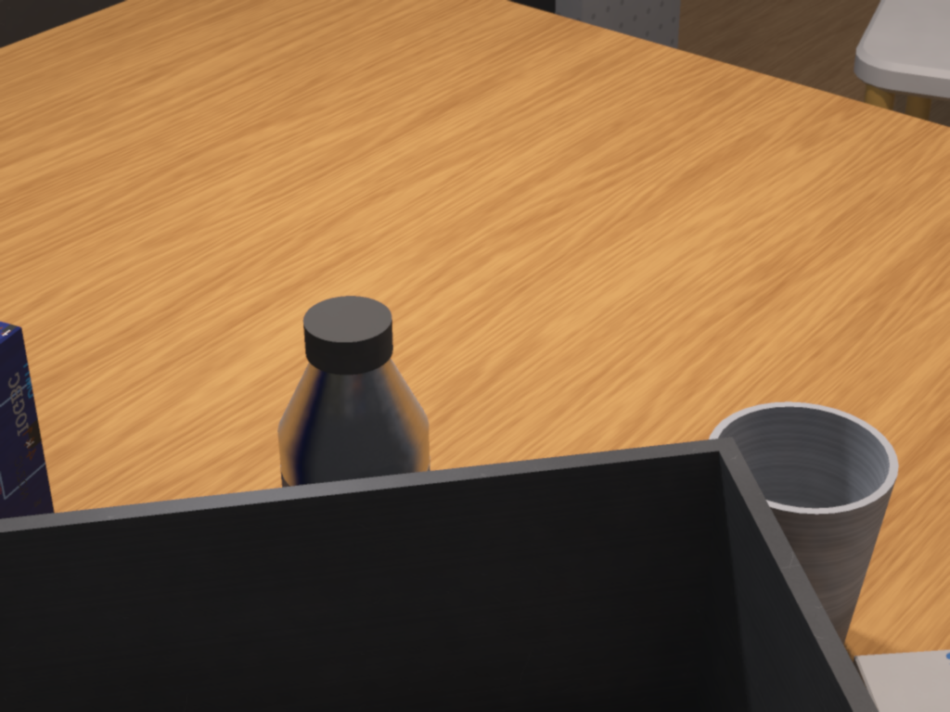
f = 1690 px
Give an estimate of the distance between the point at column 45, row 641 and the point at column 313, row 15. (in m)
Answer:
0.733
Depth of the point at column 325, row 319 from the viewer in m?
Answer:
0.570
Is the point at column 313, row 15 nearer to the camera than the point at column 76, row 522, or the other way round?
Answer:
point at column 76, row 522
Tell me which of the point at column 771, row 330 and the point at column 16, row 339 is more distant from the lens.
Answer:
point at column 771, row 330
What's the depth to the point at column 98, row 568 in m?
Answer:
0.531
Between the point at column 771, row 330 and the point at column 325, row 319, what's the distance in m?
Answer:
0.334
